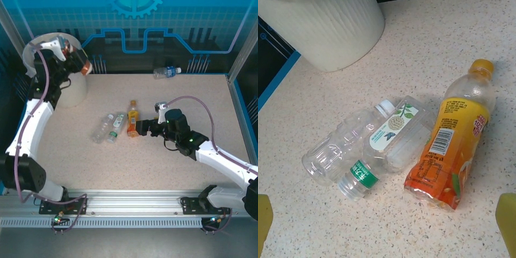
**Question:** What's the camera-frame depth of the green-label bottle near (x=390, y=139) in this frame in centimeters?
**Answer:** 29.2 centimeters

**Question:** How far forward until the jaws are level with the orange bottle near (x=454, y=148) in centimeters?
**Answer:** 14.1 centimeters

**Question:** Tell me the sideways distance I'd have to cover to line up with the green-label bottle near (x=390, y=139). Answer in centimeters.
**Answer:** right by 1.2 centimeters

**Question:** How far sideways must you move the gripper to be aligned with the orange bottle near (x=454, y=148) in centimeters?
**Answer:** right by 7.9 centimeters

